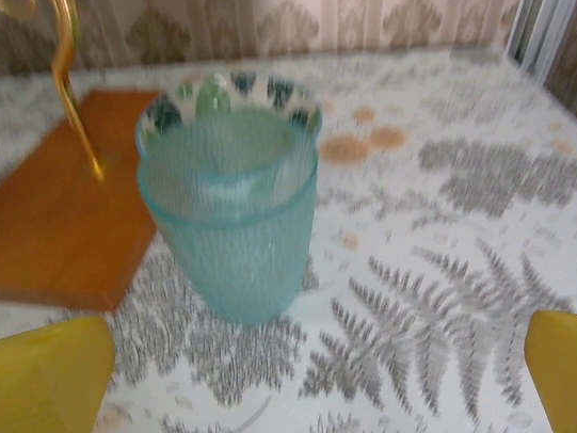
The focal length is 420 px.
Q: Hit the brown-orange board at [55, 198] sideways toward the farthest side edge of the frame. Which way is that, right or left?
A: right
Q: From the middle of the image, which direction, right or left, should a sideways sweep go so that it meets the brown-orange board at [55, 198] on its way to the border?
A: left
